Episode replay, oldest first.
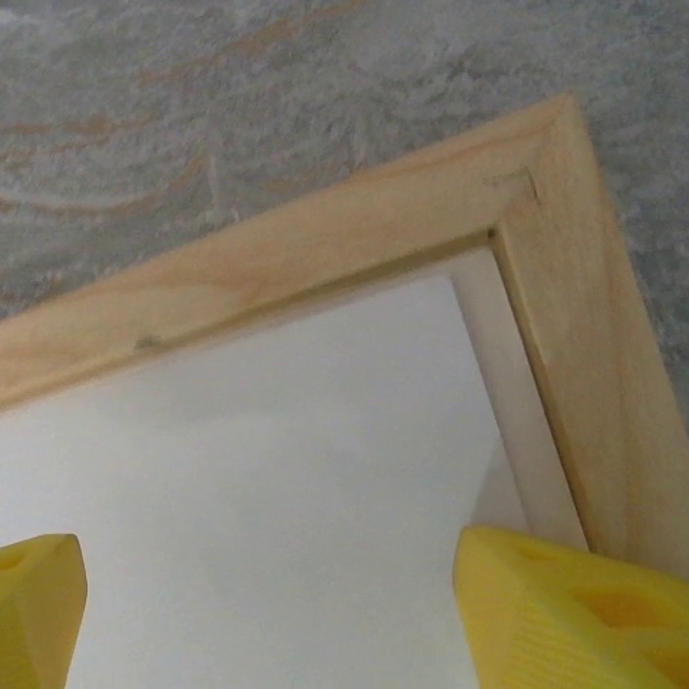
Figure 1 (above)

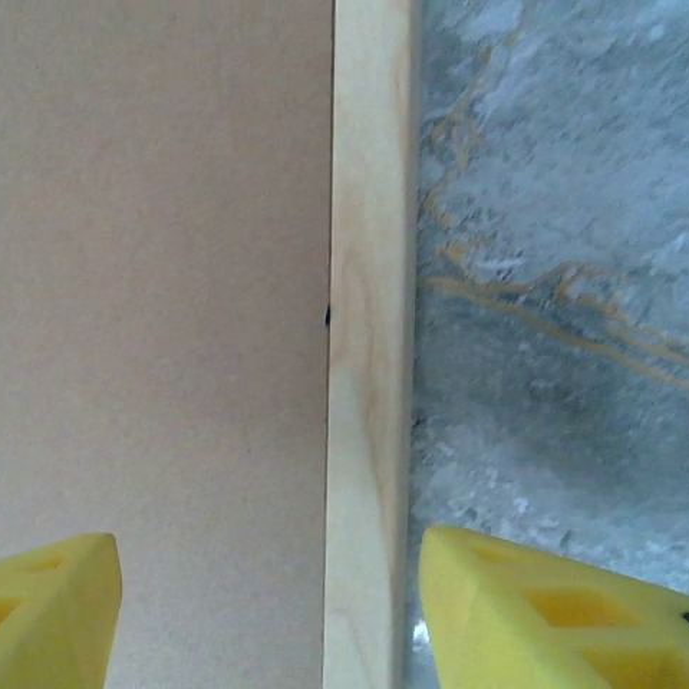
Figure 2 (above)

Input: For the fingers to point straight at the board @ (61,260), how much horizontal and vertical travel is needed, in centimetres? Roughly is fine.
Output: 6 to the left, 2 up
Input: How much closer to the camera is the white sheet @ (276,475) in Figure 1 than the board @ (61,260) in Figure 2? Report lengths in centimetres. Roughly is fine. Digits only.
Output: 5
